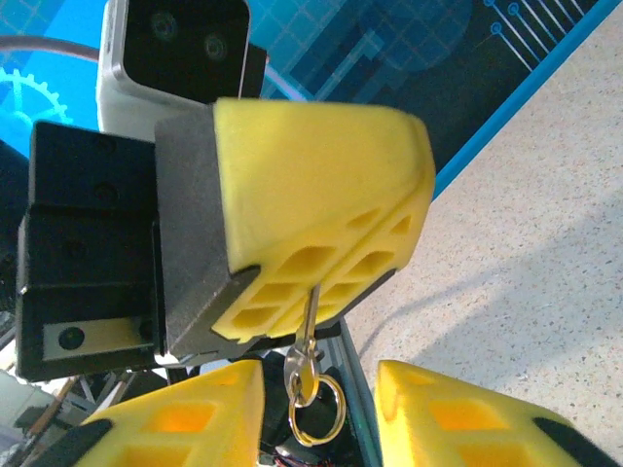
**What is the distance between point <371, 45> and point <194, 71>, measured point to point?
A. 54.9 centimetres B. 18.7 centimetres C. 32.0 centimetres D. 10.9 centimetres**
A

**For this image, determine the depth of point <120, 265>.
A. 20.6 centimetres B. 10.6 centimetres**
B

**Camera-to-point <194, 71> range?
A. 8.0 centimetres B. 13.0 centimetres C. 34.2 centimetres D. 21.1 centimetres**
B

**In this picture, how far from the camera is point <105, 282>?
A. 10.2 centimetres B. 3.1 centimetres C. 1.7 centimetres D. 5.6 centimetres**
A

